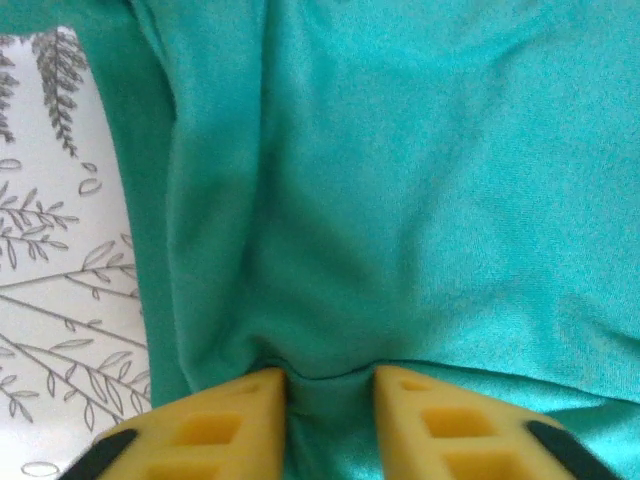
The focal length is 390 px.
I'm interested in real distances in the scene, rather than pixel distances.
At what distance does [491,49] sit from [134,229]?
0.094m

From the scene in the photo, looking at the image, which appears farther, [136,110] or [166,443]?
[136,110]

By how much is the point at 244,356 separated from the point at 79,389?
0.040 metres

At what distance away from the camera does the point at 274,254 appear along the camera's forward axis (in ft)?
0.301

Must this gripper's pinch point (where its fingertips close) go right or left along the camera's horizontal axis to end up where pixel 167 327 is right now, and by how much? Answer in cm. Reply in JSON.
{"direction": "left", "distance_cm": 3.9}

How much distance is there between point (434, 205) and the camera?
91 mm

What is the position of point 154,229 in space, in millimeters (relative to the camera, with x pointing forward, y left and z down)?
(89, 39, -3)

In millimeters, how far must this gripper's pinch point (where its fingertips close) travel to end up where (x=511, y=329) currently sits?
46

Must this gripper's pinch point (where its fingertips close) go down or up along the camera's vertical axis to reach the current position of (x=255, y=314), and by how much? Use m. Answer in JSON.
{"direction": "up", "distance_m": 0.017}

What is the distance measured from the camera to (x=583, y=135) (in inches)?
3.73

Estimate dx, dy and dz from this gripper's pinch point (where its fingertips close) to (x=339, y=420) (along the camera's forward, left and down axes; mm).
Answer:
(1, -2, 10)

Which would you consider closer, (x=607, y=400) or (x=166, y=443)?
(x=166, y=443)

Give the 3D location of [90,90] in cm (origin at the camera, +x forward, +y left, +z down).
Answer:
(8.6, 5.2, -3.3)

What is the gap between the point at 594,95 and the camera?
9.4cm

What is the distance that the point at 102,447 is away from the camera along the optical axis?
59 mm

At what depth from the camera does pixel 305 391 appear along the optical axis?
9.2cm

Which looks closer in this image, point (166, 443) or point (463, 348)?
point (166, 443)

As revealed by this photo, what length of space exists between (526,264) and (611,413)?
0.152 feet

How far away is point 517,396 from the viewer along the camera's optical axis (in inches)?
3.82

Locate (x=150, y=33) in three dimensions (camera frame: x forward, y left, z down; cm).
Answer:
(8.3, 3.7, -4.4)

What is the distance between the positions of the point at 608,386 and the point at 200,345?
102mm

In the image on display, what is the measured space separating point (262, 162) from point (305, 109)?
0.015 m

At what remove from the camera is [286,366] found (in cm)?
9.3

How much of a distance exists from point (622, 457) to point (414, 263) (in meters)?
0.076

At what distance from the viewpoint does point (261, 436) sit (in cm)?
6.4
